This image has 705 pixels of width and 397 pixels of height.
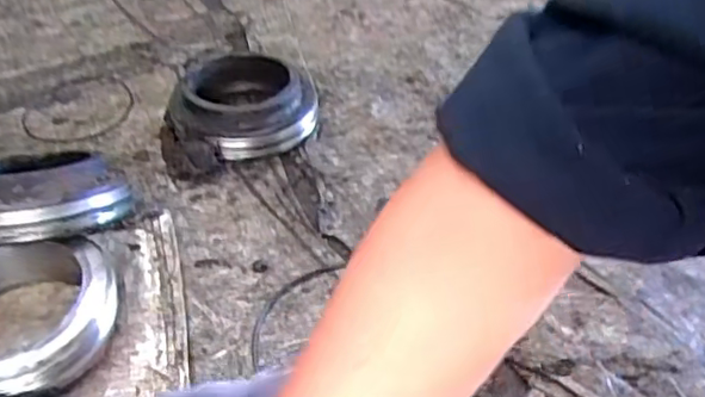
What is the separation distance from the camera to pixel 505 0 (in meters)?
1.040

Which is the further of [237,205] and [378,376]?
[237,205]

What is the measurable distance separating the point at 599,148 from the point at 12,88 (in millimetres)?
830

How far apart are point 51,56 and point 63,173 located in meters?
0.387

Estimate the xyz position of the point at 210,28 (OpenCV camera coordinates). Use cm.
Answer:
(-19.1, -23.0, 101.4)

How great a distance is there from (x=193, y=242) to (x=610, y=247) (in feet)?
1.667

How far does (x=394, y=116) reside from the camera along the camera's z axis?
0.828m

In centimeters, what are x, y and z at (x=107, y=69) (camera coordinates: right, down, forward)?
(-29.7, -15.6, 91.9)

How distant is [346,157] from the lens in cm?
77.4

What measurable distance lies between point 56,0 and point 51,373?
27.28 inches

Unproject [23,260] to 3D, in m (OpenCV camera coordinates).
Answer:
(-0.273, 0.053, 0.619)

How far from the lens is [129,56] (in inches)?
36.92

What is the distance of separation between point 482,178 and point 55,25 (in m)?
0.898

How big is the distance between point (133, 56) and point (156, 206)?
0.988 ft

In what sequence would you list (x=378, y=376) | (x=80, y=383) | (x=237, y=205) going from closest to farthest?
(x=378, y=376) → (x=80, y=383) → (x=237, y=205)

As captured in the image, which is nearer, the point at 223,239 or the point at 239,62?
the point at 223,239

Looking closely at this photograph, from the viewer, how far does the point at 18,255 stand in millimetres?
613

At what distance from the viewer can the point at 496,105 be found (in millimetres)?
256

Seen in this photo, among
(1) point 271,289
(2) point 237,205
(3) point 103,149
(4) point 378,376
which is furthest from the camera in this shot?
(3) point 103,149

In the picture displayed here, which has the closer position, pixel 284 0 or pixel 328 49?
pixel 328 49

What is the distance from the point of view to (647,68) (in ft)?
0.670

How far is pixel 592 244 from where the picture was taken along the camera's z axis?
23.8 centimetres

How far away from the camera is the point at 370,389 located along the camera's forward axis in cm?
26.6
